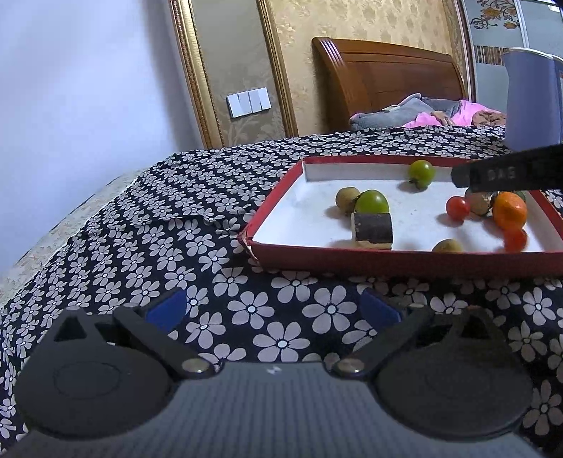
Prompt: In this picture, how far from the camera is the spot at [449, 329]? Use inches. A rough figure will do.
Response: Looks like 3in.

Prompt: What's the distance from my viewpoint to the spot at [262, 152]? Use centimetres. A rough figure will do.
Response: Roughly 55cm from the viewpoint.

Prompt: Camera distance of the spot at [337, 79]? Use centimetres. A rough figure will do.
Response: Maybe 106cm.

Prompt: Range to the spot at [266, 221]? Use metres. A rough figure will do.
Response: It's roughly 0.26m from the lens.

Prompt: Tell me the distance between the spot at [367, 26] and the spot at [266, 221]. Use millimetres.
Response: Best guess: 1592mm.

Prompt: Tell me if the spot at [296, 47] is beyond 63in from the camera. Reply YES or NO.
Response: NO

